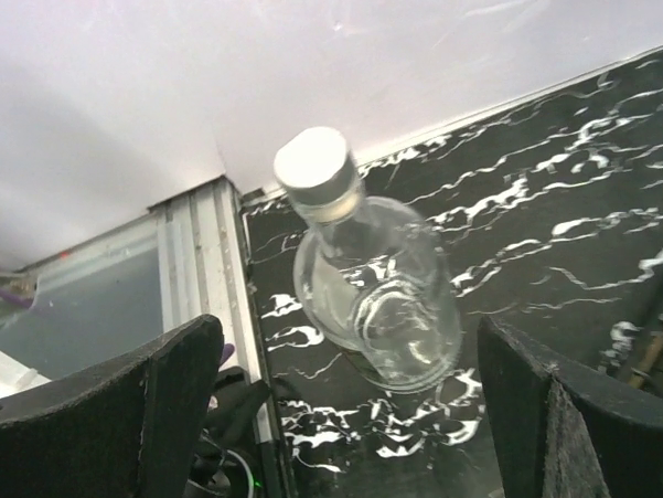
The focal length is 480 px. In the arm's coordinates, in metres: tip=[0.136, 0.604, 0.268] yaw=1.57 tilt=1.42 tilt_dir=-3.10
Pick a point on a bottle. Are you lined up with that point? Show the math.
Bottle: at (371, 293)
Where the gripper would land if it went straight down: (439, 458)
Offset right in the image ≈ -0.015 m
Offset up in the image ≈ 0.062 m
Image right, in the arm's axes = (cos(yaw), sin(yaw)) = (cos(1.57), sin(1.57)) = (0.001, 1.000)
Image up, in the arm's axes = (-sin(yaw), cos(yaw)) = (-1.000, 0.001)
Move = offset right × image right + offset up × image up = -0.015 × (0.001, 1.000) + 0.062 × (-1.000, 0.001) = (-0.062, -0.015) m
New position = tip + move = (0.136, 0.604) + (-0.062, -0.015) = (0.074, 0.589) m
Distance to move = √((-0.062)² + (-0.015)²) = 0.064 m
Lined up (within 0.02 m)? 0.064 ≥ 0.02, so no
